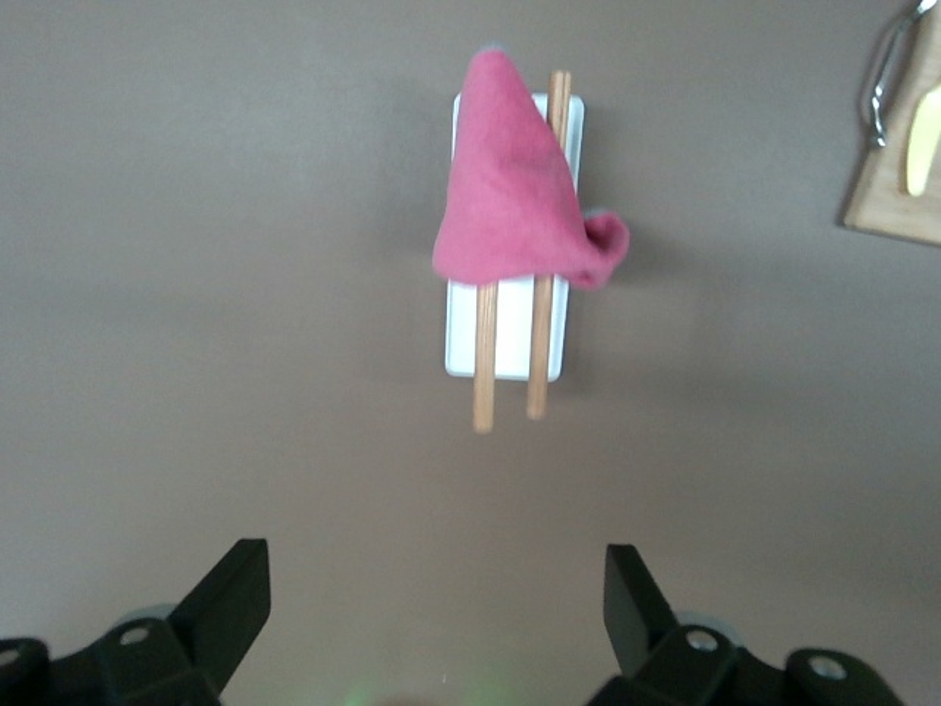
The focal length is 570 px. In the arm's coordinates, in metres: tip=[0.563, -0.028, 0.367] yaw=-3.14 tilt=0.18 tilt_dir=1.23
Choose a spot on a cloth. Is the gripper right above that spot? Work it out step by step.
Cloth: pixel (513, 191)
Where the gripper would land: (480, 361)
Gap right in the picture: about 0.024 m
Gap up in the picture: about 0.112 m
Picture right, in the arm's axes = (cos(yaw), sin(yaw)) = (cos(-3.14), sin(-3.14)) = (-1.000, -0.002)
Picture up, in the arm's axes = (-sin(yaw), cos(yaw)) = (0.002, -1.000)
Move = gap right * picture right + gap up * picture up = 0.024 * (-1.000, -0.002) + 0.112 * (0.002, -1.000) = (-0.024, -0.112) m
Target = tip + move = (0.563, -0.028) + (-0.024, -0.112) = (0.539, -0.140) m
Distance to move = sqrt((-0.024)^2 + (-0.112)^2) = 0.115 m
Lined up (within 0.02 m)? 0.115 >= 0.02, so no
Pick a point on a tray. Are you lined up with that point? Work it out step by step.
Tray: pixel (510, 315)
Where the gripper would land: (480, 361)
Gap right in the picture: about 0.022 m
Gap up in the picture: about 0.011 m
Picture right, in the arm's axes = (cos(yaw), sin(yaw)) = (cos(-3.14), sin(-3.14)) = (-1.000, -0.002)
Picture up, in the arm's axes = (-sin(yaw), cos(yaw)) = (0.002, -1.000)
Move = gap right * picture right + gap up * picture up = 0.022 * (-1.000, -0.002) + 0.011 * (0.002, -1.000) = (-0.022, -0.011) m
Target = tip + move = (0.563, -0.028) + (-0.022, -0.011) = (0.541, -0.039) m
Distance to move = sqrt((-0.022)^2 + (-0.011)^2) = 0.025 m
Lined up (within 0.02 m)? 0.025 >= 0.02, so no
